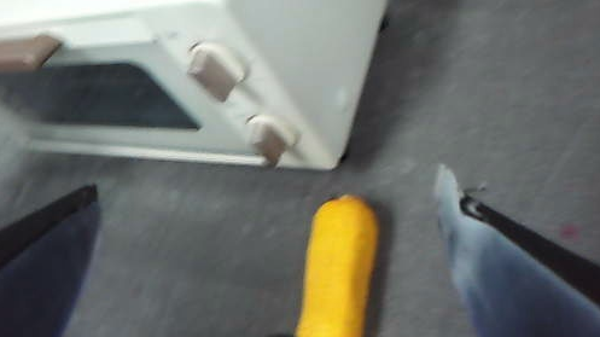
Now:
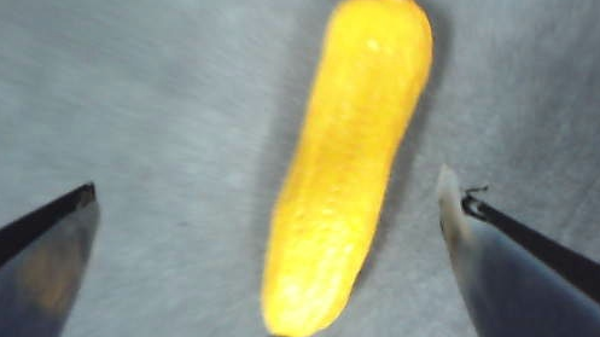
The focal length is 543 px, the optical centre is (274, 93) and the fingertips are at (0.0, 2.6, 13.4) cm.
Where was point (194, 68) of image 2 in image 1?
[254, 267]
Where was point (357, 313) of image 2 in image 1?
out of view
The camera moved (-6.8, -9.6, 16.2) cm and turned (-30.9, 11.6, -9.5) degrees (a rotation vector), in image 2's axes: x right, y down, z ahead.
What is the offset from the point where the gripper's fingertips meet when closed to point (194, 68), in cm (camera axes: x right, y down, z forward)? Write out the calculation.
Match in image 1: (254, 267)
Lens distortion: small
Corrected for the turn = (254, 267) rotated by (30.9, -11.6, 9.5) degrees = (137, -48)
Shift in y = -48 - 68 = -116 px
Pixels from centre = -48 - 93 = -141 px
Depth = (focal length × move down - pixels from centre × move ahead) / shift = (543 × (-9.6) - (-141) × 16.2) / (-116) = (-5212.8 - (-2284.2)) / (-116) = -2928.6 / (-116) = 25.2 cm
Right of the camera = (x - centre x) × depth / focal length = (194 - 274) × 25.2 / 543 = -3.7 cm
Down from the camera = (y - centre y) × depth / focal length = (68 - 93) × 25.2 / 543 = -1.2 cm
From the fingertips = (right, down, depth) - fingertips = (-3.7, -1.2, 25.2) - (0.0, 2.6, 13.4) = (-3.7, -3.8, 11.8) cm
Between the fingers? no
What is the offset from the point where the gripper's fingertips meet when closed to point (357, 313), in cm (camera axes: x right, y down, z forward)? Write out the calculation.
Match in image 1: out of view, so can't triangulate
Depth ≈ 21.5 cm
Right of the camera = (x - centre x) × depth / focal length = (357 - 274) × 21.5 / 543 = 3.3 cm
Down from the camera = (y - centre y) × depth / focal length = (313 - 93) × 21.5 / 543 = 8.7 cm
From the fingertips = (right, down, depth) - fingertips = (3.3, 8.7, 21.5) - (0.0, 2.6, 13.4) = (3.3, 6.1, 8.1) cm
Between the fingers? no
